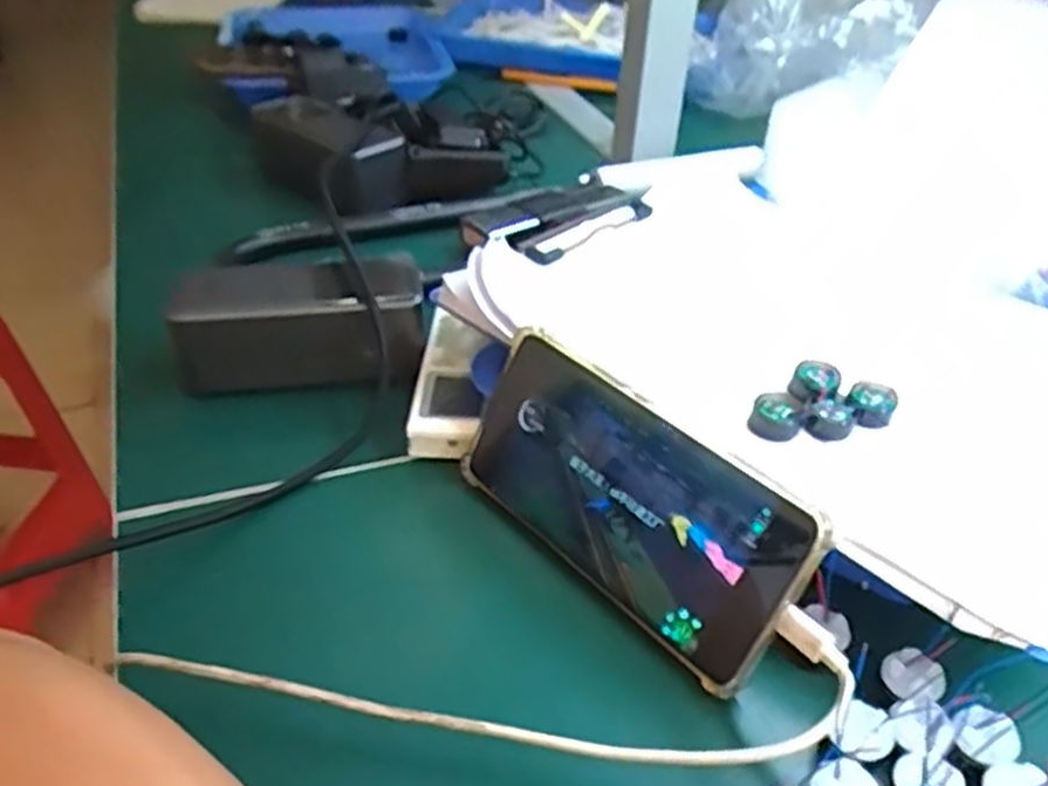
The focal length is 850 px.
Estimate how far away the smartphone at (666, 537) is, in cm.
35.2
